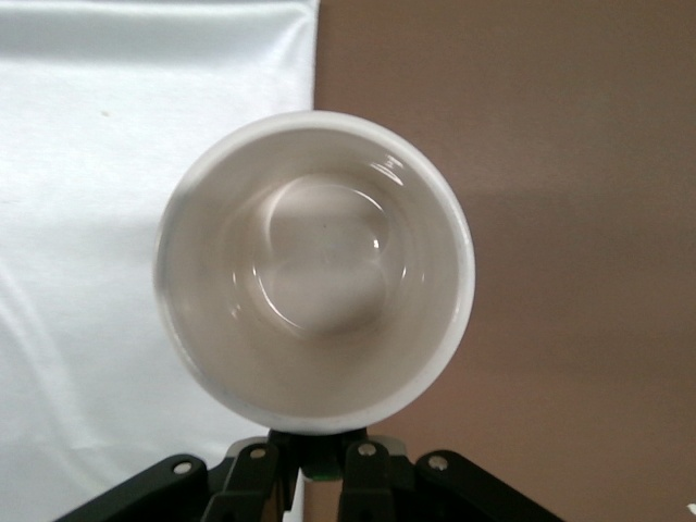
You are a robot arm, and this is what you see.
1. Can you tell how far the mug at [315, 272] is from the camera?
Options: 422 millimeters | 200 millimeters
200 millimeters
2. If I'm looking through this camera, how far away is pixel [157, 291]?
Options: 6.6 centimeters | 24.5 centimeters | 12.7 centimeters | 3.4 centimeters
12.7 centimeters
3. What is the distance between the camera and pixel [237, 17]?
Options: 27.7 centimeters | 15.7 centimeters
27.7 centimeters
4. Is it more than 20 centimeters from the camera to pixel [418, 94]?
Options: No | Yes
Yes
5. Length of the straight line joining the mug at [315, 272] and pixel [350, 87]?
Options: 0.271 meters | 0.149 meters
0.149 meters
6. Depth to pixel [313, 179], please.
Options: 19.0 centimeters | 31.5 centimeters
19.0 centimeters
